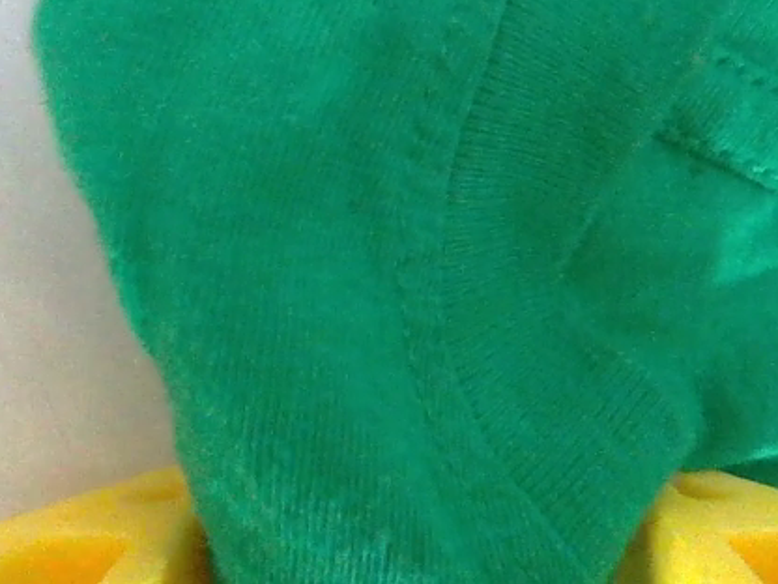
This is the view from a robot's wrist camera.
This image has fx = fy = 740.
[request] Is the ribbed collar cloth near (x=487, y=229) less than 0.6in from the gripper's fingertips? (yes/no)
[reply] No.
